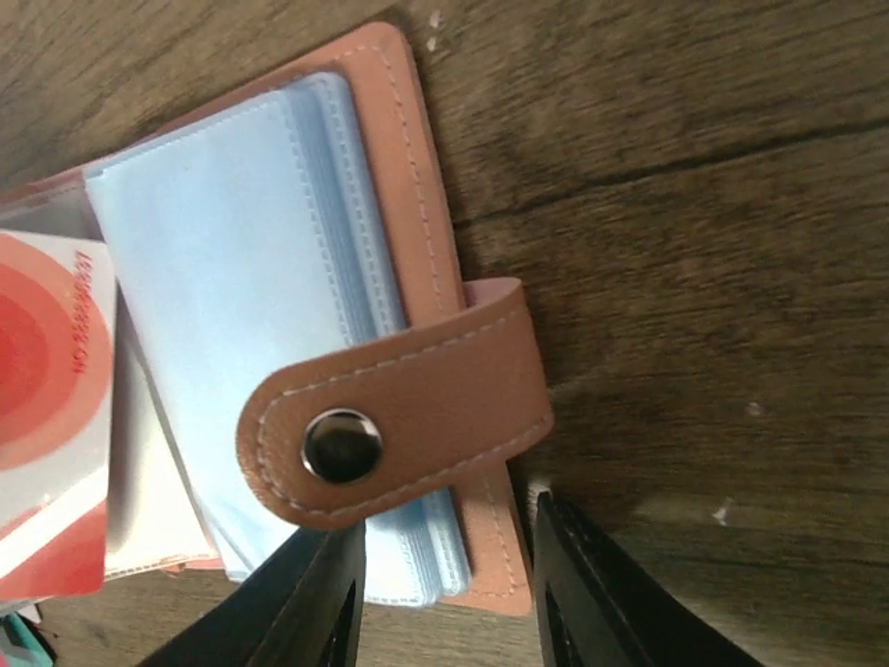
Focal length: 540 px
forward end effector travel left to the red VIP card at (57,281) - 3.5cm
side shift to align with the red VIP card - 8.4cm to the left
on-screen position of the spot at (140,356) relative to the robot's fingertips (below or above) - above
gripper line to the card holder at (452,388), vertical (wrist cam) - 3.6cm up
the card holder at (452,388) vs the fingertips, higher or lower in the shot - higher
